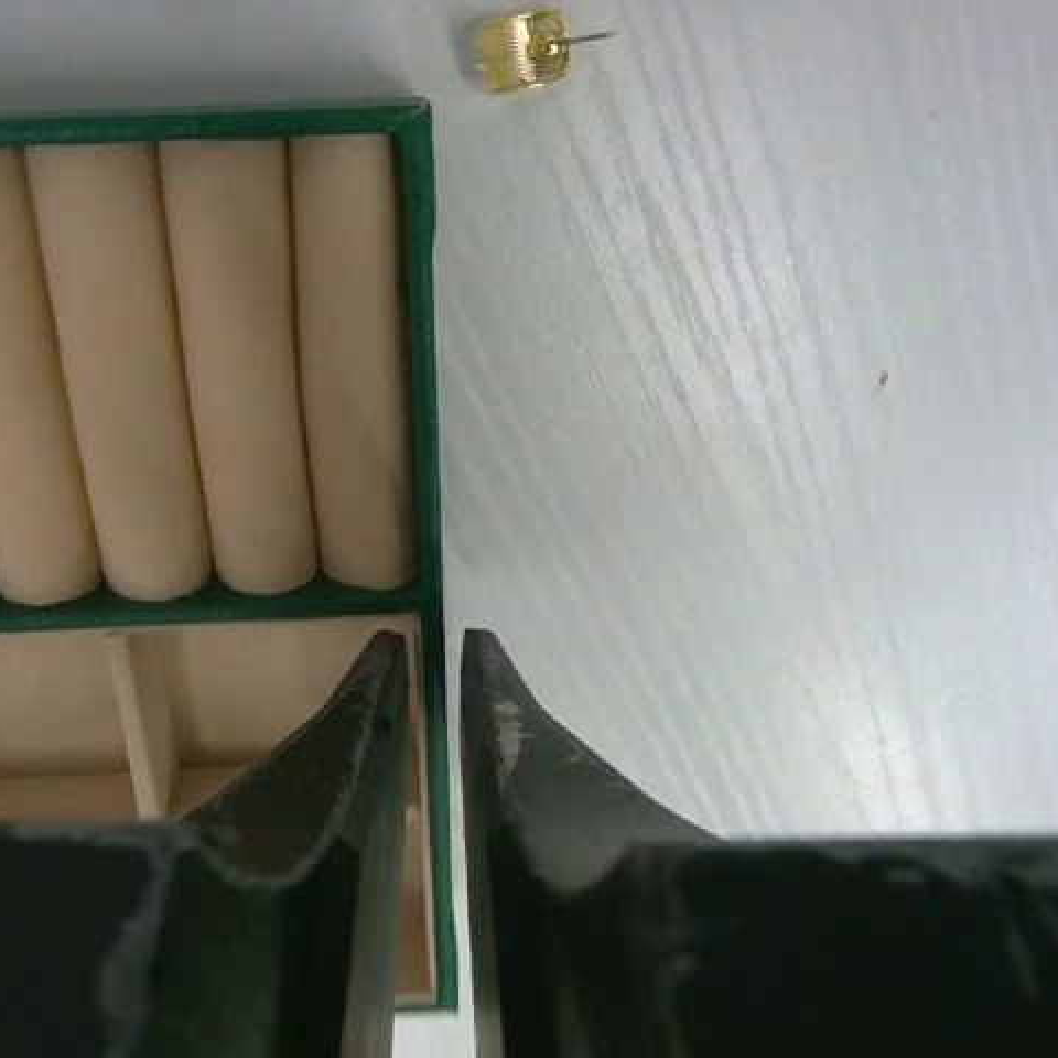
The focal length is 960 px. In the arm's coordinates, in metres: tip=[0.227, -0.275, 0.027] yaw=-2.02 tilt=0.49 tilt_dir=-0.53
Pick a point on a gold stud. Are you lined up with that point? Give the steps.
Gold stud: pixel (521, 47)
Spot straight below the gripper: (428, 595)
Error right in the image ~ 0.013 m
Error up in the image ~ 0.085 m
Image right, in the arm's axes = (cos(yaw), sin(yaw)) = (cos(-2.02), sin(-2.02)) = (-0.434, -0.901)
Image up, in the arm's axes = (-sin(yaw), cos(yaw)) = (0.901, -0.434)
Move = error right * image right + error up * image up = 0.013 * (-0.434, -0.901) + 0.085 * (0.901, -0.434) = (0.071, -0.049) m
Goal = tip + move = (0.227, -0.275) + (0.071, -0.049) = (0.298, -0.324) m
Distance to move = sqrt(0.071**2 + (-0.049)**2) = 0.086 m
Lined up (within 0.02 m)? 0.086 >= 0.02, so no
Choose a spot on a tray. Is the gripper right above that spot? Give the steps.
Tray: pixel (411, 331)
Spot straight below the gripper: (428, 595)
Error right in the image ~ -0.002 m
Error up in the image ~ 0.050 m
Image right, in the arm's axes = (cos(yaw), sin(yaw)) = (cos(-2.02), sin(-2.02)) = (-0.434, -0.901)
Image up, in the arm's axes = (-sin(yaw), cos(yaw)) = (0.901, -0.434)
Move = error right * image right + error up * image up = -0.002 * (-0.434, -0.901) + 0.050 * (0.901, -0.434) = (0.046, -0.020) m
Goal = tip + move = (0.227, -0.275) + (0.046, -0.020) = (0.273, -0.295) m
Distance to move = sqrt(0.046**2 + (-0.020)**2) = 0.050 m
Lined up (within 0.02 m)? 0.050 >= 0.02, so no
